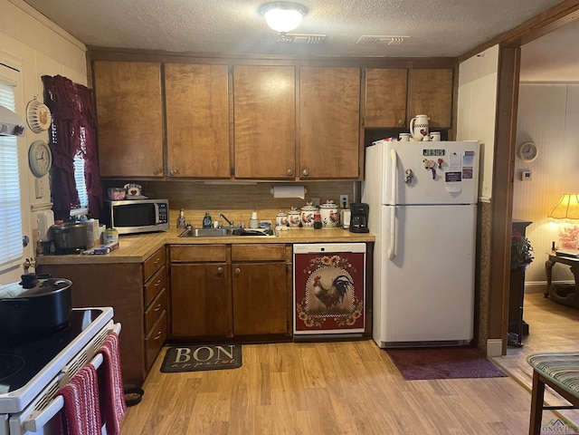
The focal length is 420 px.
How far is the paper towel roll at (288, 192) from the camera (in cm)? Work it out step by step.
Endpoints: (271, 192), (305, 192)
True size ≈ 30.4 cm
Apparent size = 305 − 271 = 34 px
Depth = focal length × true size / apparent size = 420 × 30.4 / 34 = 375.5 cm
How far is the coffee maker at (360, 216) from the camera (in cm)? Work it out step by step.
Endpoints: (359, 202), (359, 233)
True size ≈ 25.1 cm
Apparent size = 233 − 202 = 31 px
Depth = focal length × true size / apparent size = 420 × 25.1 / 31 = 340.1 cm
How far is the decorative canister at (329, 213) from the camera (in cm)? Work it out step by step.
Endpoints: (329, 199), (329, 228)
True size ≈ 25.5 cm
Apparent size = 228 − 199 = 29 px
Depth = focal length × true size / apparent size = 420 × 25.5 / 29 = 369.3 cm
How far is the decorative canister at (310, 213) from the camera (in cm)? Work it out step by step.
Endpoints: (310, 201), (307, 228)
True size ≈ 23.1 cm
Apparent size = √((310 − 307)² + (228 − 201)²) = 27 px
Depth = focal length × true size / apparent size = 420 × 23.1 / 27 = 359.3 cm
